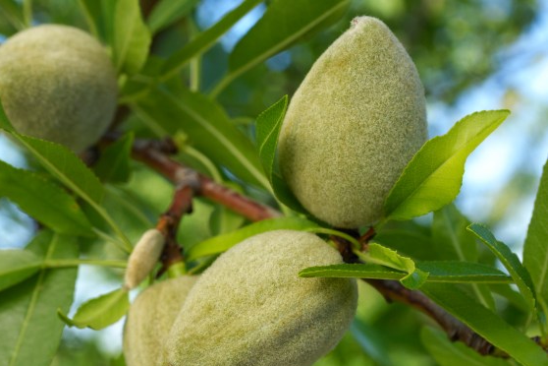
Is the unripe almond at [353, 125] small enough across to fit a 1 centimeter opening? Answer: no
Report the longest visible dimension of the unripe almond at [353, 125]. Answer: It's 3.8 centimeters long.
